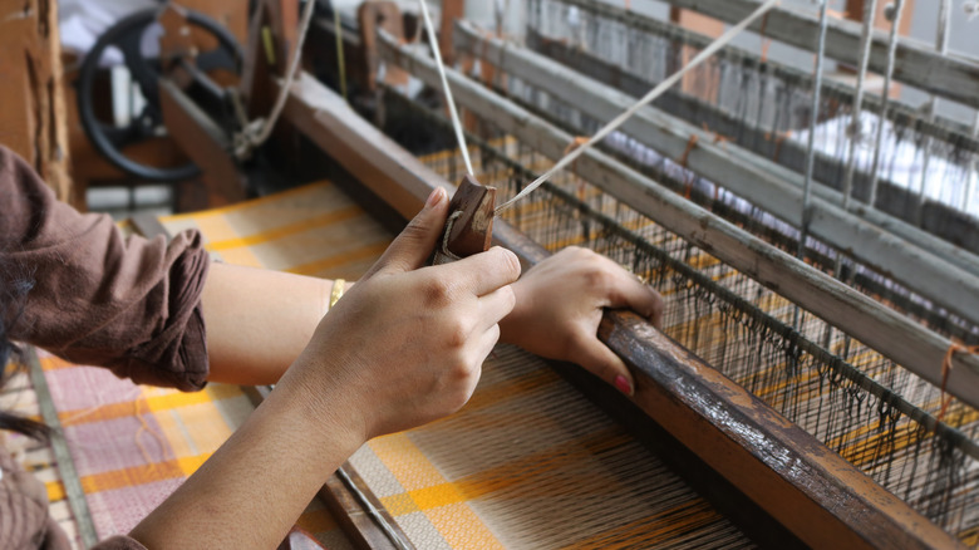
**Question:** depth from camera for the surface at x=153, y=452
A: 2.180 m
B: 1.106 m
C: 0.561 m
**Answer:** B

**Question:** The black wheel seen at x=147, y=87 to the surface at x=234, y=460, how far?
A: 0.746 m
B: 1.519 m
C: 3.092 m
**Answer:** B

**Question:** What distance separates the surface at x=226, y=305 from the camera?
A: 2.084 m
B: 1.063 m
C: 0.542 m
**Answer:** B

